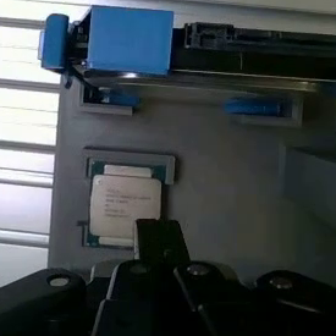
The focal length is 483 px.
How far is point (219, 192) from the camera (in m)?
0.298
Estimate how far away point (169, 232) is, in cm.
14.3
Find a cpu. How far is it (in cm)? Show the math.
Location: (126, 199)
Edge pixels: (89, 210), (162, 210)
Size in the image = 162 - 89 = 73 px
Physical size ≈ 4.3 cm
Distance = focal length × physical size / size in the image = 483 × 4.3 / 73 = 28.5 cm
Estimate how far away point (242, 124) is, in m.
0.297
